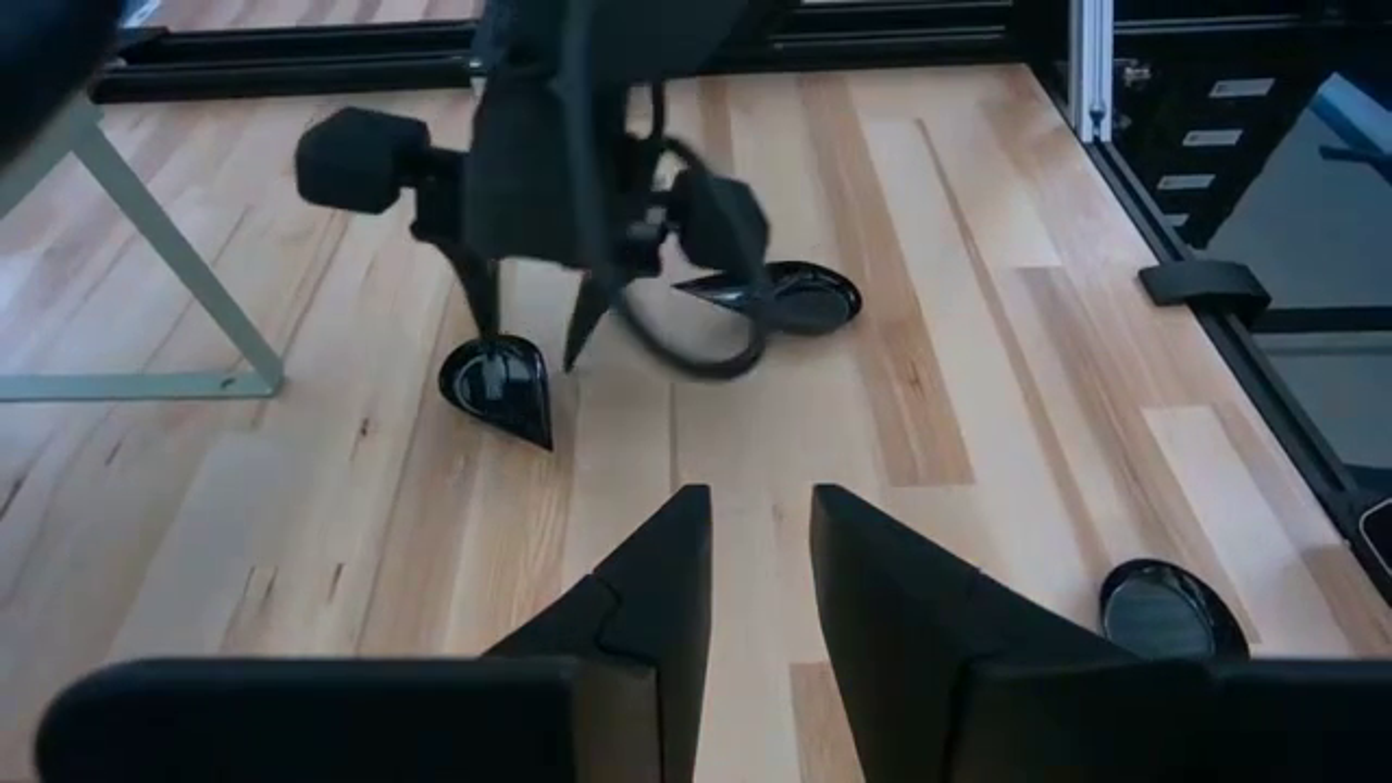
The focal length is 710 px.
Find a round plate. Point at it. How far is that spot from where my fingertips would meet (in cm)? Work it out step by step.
Where the fingertips would meet: at (766, 521), depth ~ 11.0 cm
Round plate: at (1166, 610), depth ~ 26.1 cm
Forward = object depth - fingertip depth = 26.1 - 11.0 = 15.1 cm
Right of the fingertips ~ 16.4 cm
Down from the fingertips ~ 6.0 cm
Straight-line distance = sqrt(forward**2 + right**2 + down**2) = sqrt(15.1**2 + 16.4**2 + 6.0**2) = 23.1 cm
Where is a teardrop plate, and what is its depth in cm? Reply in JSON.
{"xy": [794, 294], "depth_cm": 36.7}
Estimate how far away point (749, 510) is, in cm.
30.2
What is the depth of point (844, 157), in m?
0.47
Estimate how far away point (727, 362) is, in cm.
34.5
